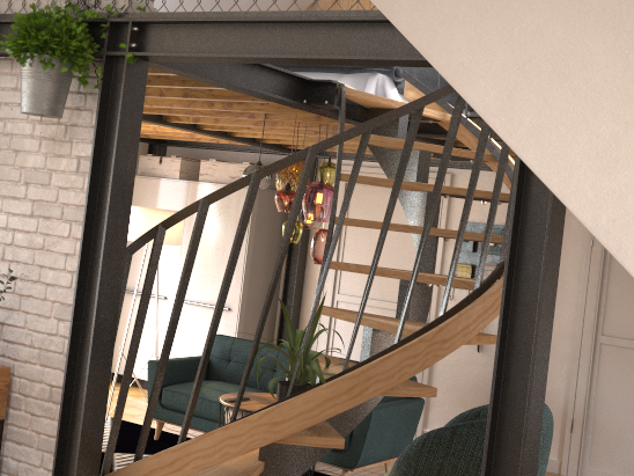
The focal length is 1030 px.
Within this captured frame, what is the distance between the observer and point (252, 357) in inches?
168

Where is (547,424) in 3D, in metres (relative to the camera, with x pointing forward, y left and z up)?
(5.14, -1.16, -0.94)

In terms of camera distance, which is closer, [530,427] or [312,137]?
[530,427]

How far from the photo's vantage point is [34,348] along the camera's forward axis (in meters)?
4.60

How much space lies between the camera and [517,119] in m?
1.40

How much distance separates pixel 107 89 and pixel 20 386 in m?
1.38

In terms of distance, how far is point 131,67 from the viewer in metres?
4.28

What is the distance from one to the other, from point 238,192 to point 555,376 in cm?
322

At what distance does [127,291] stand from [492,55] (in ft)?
28.7

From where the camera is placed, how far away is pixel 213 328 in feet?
14.2

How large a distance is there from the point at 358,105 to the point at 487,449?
2995 mm

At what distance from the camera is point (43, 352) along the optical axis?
4566mm

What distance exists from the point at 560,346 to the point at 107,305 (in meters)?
4.80

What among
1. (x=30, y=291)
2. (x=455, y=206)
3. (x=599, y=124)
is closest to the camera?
(x=599, y=124)

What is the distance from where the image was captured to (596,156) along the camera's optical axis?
52.6 inches

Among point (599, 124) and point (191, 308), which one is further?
point (191, 308)

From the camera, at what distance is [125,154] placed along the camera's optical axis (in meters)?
4.32

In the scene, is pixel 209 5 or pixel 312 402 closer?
pixel 312 402

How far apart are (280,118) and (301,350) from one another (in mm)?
2673

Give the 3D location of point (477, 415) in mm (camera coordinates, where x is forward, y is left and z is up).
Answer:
(5730, -897, -989)

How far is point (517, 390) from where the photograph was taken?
3.31 meters

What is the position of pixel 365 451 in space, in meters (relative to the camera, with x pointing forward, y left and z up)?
(6.78, -0.32, -1.40)

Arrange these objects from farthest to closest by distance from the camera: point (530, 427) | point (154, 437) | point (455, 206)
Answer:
point (455, 206), point (154, 437), point (530, 427)
